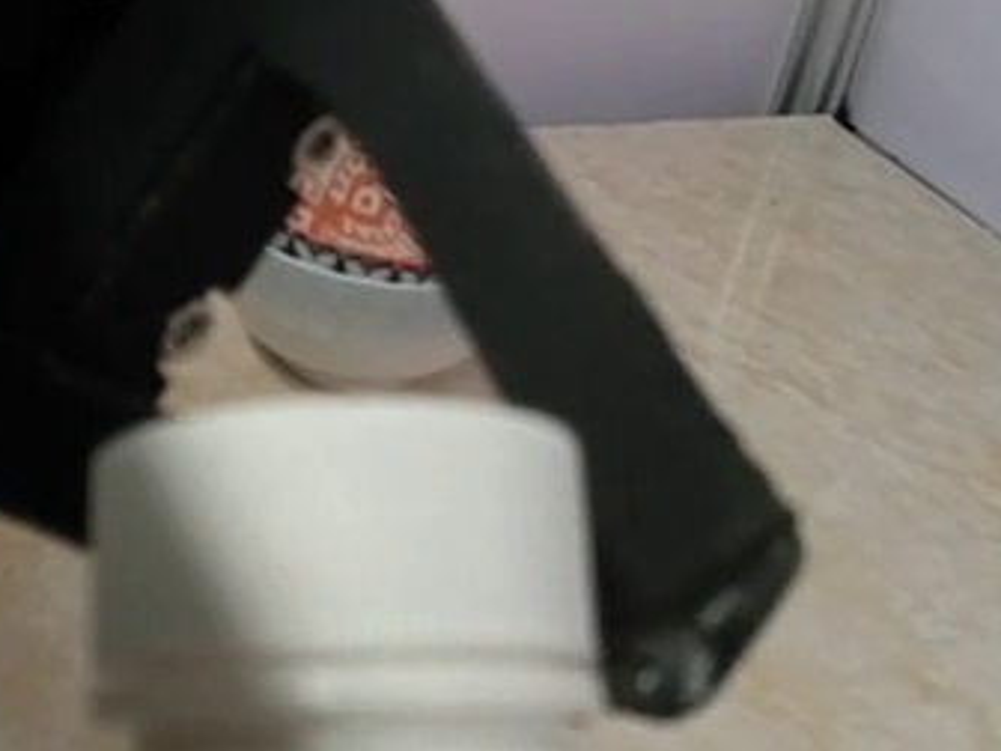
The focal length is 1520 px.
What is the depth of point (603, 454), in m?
0.10
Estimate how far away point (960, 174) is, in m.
0.83
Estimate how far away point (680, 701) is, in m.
0.09
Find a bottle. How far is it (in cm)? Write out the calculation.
Location: (347, 597)
Endpoints: (96, 646), (594, 646)
Size in the image = 594 − 96 = 498 px
Physical size ≈ 2.5 cm
Distance from the camera = focal length × physical size / size in the image = 1520 × 2.5 / 498 = 7.6 cm
